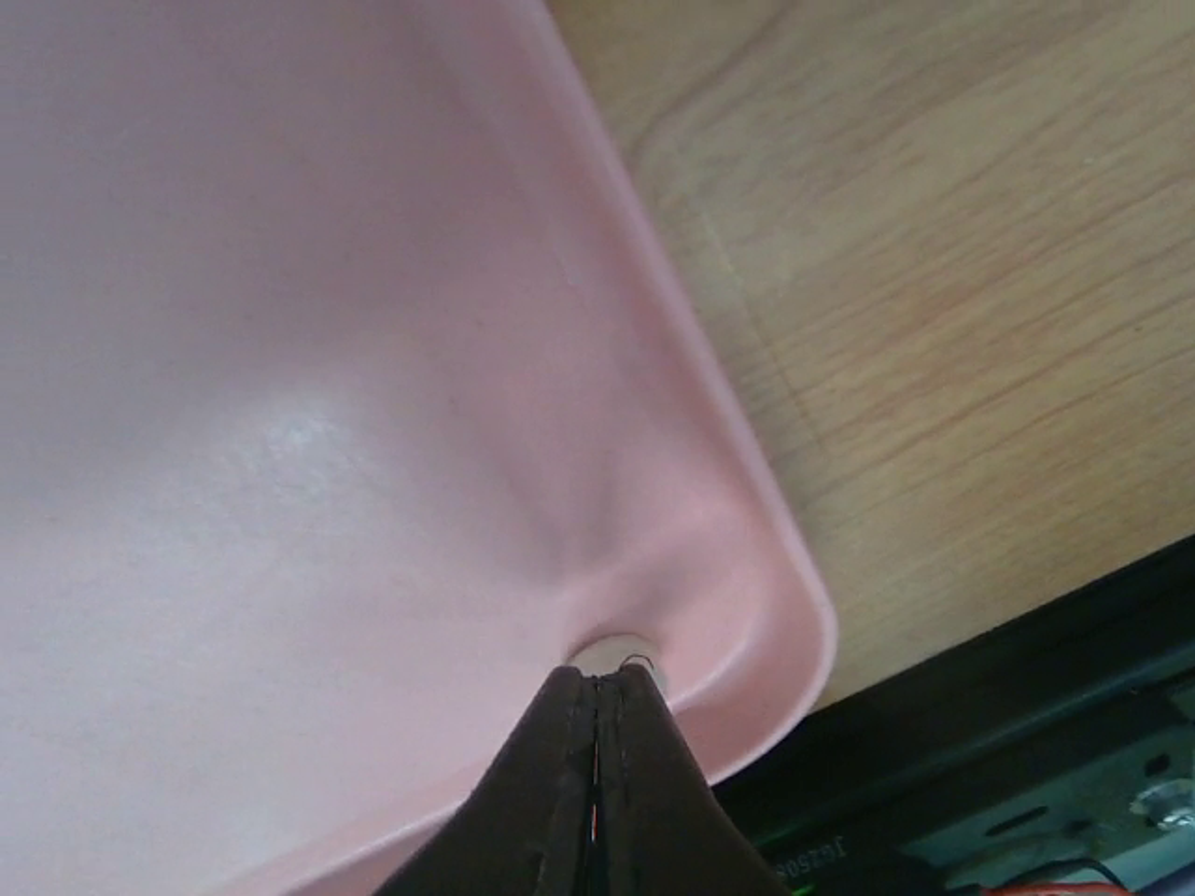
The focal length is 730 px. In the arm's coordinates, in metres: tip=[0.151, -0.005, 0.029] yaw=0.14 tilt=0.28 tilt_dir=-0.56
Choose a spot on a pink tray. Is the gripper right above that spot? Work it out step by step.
Pink tray: pixel (376, 428)
Going straight down, the gripper lands at: (581, 604)
Error right in the picture ≈ -0.024 m
Error up in the picture ≈ 0.034 m
Picture right, in the arm's axes = (cos(yaw), sin(yaw)) = (cos(0.14), sin(0.14)) = (0.990, 0.140)
Picture up, in the arm's axes = (-sin(yaw), cos(yaw)) = (-0.140, 0.990)
Move = error right × picture right + error up × picture up = -0.024 × (0.990, 0.140) + 0.034 × (-0.140, 0.990) = (-0.029, 0.030) m
Goal = tip + move = (0.151, -0.005) + (-0.029, 0.030) = (0.122, 0.025) m
Distance to move = √((-0.029)² + 0.030²) = 0.042 m
Lined up (within 0.02 m)? 0.042 ≥ 0.02, so no
